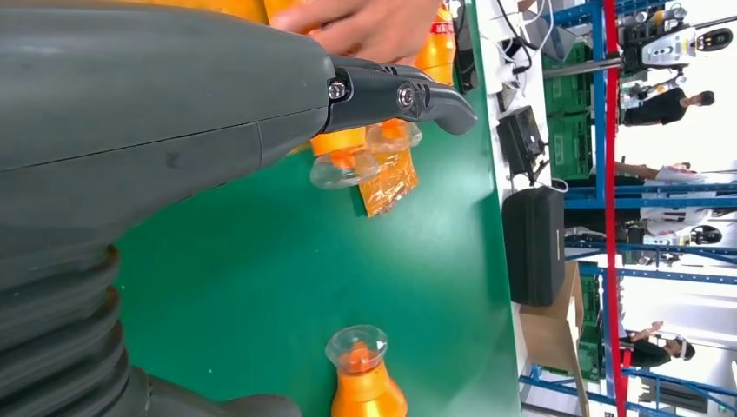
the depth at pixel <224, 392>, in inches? 12.1in
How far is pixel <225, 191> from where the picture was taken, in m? 0.311m
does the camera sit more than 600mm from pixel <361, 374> no
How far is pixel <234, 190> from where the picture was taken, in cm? 31.8cm
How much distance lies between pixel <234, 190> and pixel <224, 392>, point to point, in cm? 16.7cm
